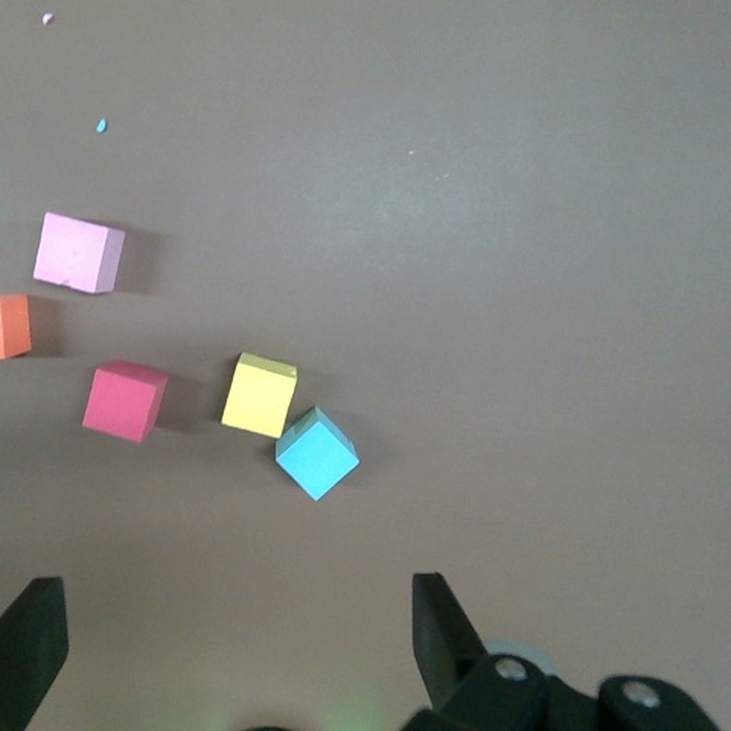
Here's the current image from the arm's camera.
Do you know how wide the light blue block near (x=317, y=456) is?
about 0.065 metres
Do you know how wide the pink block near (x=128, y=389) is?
about 0.067 metres
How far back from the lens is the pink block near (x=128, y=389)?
about 0.564 metres
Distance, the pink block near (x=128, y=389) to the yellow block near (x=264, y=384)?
about 0.130 metres
